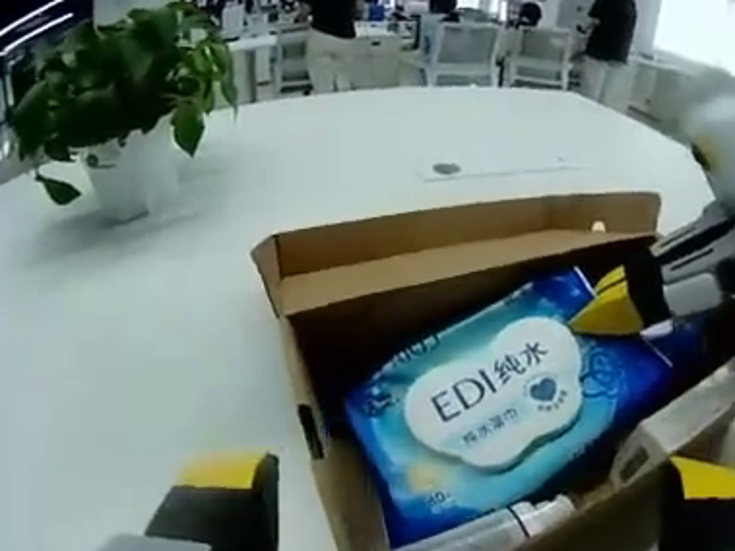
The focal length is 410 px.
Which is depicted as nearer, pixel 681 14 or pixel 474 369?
pixel 474 369

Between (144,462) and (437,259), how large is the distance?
0.286 meters

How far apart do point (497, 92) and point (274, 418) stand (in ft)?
3.490

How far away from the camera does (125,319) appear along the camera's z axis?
0.367 meters

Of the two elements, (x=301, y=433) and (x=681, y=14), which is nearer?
(x=301, y=433)

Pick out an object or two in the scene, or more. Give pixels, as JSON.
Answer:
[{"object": "leafy potted plant", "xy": [123, 103]}]

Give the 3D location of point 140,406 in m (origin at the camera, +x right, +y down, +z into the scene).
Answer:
(-0.192, 0.102, 0.285)

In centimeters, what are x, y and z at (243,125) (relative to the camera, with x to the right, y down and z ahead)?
(-29.2, -32.5, 84.3)

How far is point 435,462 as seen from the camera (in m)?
0.202

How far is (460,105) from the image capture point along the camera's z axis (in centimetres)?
88.9

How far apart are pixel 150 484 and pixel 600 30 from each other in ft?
11.951

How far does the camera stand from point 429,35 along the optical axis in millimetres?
2357

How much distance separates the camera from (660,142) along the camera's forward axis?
75.2cm

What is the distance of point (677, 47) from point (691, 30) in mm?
308

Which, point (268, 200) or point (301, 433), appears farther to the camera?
point (268, 200)

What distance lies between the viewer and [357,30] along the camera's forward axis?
278.9 centimetres

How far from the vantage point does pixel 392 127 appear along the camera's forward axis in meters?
0.759

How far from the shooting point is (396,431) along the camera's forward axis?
0.220 meters
